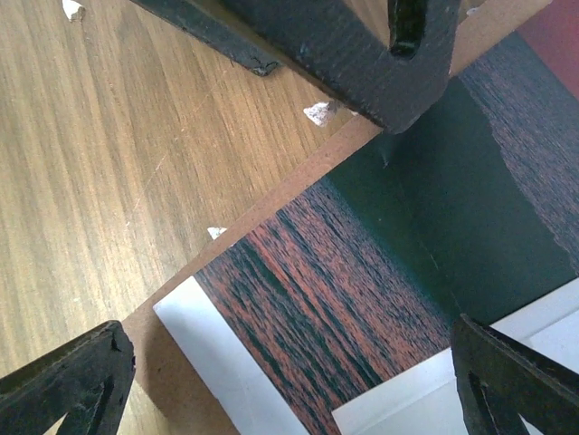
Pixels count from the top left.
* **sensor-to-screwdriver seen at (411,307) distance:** not in the image
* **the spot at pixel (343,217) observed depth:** 11.2 cm
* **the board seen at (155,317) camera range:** 10.8 cm
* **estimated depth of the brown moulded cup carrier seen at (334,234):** not visible
